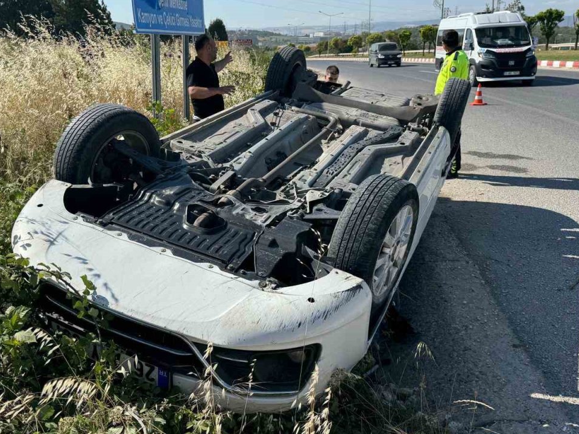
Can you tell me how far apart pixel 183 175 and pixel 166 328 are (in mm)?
1586

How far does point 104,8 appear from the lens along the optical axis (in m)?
9.73

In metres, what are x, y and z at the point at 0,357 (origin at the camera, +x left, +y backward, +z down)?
(1.32, -2.35, 0.64)

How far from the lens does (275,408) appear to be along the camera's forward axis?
7.44 feet

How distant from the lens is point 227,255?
272 cm

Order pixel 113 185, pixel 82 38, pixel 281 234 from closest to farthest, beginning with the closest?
pixel 281 234 → pixel 113 185 → pixel 82 38

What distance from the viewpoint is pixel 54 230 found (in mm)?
2737

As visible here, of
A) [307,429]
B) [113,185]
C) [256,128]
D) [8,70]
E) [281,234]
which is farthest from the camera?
[8,70]

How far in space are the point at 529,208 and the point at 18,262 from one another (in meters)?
4.87

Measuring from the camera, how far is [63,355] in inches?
90.2

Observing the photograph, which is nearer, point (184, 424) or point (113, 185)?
point (184, 424)

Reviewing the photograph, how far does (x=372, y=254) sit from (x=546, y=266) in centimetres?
223

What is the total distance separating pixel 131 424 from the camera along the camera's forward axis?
2.11 meters

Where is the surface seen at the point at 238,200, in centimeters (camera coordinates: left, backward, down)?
(32, -335, -10)

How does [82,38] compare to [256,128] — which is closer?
[256,128]

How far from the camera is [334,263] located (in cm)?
267

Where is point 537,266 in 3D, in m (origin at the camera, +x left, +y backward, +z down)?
(-1.89, -4.23, 0.38)

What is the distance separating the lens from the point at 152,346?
90.6 inches

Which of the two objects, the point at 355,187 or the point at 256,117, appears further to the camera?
the point at 256,117

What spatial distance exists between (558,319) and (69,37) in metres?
7.72

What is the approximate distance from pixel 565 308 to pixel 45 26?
289 inches

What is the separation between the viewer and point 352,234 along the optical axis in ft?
8.79

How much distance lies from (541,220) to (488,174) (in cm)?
173
